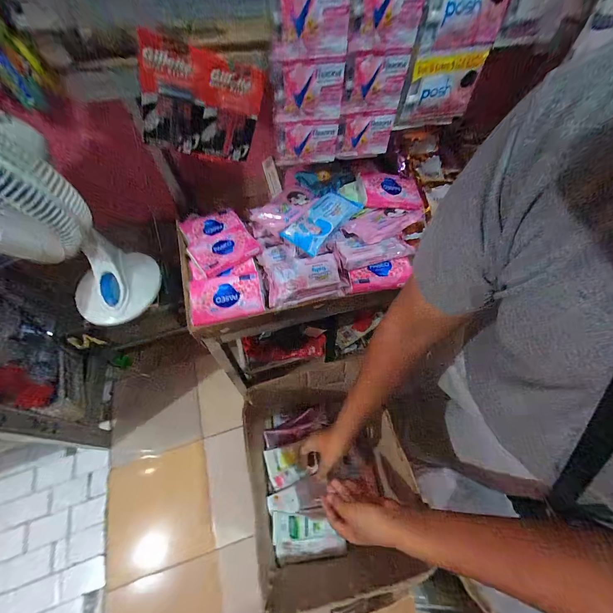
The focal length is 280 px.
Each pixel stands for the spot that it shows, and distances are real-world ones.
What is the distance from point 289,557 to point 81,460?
110.0cm

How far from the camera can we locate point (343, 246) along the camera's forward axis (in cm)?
67.4

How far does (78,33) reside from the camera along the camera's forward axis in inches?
15.38

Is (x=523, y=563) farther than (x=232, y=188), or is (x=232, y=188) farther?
(x=232, y=188)

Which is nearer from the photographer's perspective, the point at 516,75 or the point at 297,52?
the point at 297,52

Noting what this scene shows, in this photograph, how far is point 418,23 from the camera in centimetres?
41.3

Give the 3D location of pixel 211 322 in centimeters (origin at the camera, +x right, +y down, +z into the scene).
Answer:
(-21.0, 3.4, 61.6)

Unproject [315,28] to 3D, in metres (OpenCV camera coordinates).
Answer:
(0.012, -0.374, 0.375)

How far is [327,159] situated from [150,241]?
2.343 feet

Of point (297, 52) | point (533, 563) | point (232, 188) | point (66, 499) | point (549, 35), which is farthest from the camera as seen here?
point (66, 499)

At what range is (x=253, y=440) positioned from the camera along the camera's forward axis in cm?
79.1

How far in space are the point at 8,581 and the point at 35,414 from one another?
58.8 centimetres

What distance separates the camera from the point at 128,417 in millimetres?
1269

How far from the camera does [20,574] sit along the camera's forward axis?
1.022 metres

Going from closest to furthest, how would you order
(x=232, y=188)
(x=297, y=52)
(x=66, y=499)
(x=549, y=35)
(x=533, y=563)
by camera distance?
(x=533, y=563), (x=297, y=52), (x=549, y=35), (x=232, y=188), (x=66, y=499)

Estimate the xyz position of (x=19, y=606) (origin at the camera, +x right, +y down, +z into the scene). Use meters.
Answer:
(-1.003, 1.051, 0.976)

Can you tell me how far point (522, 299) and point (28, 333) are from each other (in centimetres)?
141.5

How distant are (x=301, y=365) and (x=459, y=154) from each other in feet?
2.981

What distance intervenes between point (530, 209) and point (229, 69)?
437mm

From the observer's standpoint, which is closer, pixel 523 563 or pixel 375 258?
pixel 523 563

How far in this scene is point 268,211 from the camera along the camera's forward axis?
717mm

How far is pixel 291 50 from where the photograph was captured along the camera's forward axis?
1.284ft

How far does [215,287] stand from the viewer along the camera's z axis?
0.641 meters
